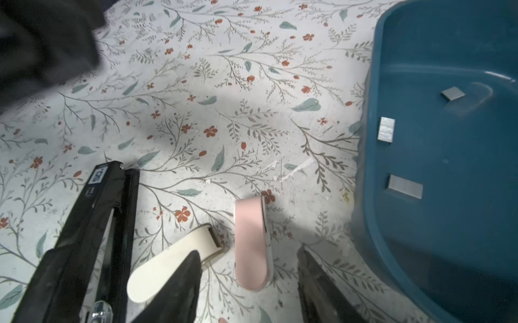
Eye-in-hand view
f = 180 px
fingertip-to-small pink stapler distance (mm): 34
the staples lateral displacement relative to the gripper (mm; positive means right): +134
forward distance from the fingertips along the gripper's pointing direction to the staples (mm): 63
